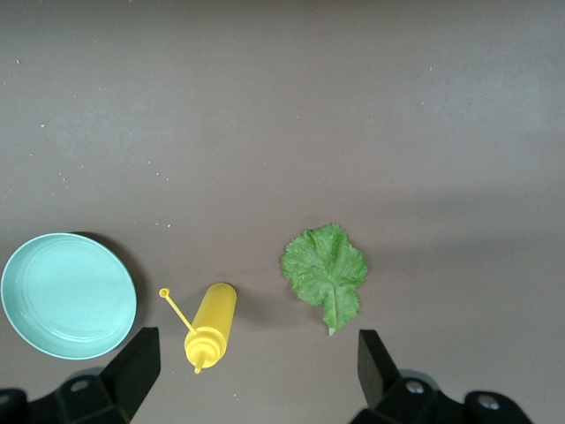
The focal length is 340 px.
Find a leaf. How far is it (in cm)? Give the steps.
Position in the image: (324, 268)
Edge pixels: (299, 235), (357, 310)
Size in the image = sqrt((357 - 299)**2 + (310 - 235)**2) = 95 px
True size ~ 14.4 cm
Distance from the camera = focal length * true size / size in the image = 340 * 14.4 / 95 = 51.5 cm
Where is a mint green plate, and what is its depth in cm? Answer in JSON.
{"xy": [67, 291], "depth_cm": 51.8}
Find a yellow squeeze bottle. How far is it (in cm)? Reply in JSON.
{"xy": [208, 331], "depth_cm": 38.4}
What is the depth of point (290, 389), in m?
0.550
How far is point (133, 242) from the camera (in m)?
0.509
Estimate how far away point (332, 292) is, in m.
0.503
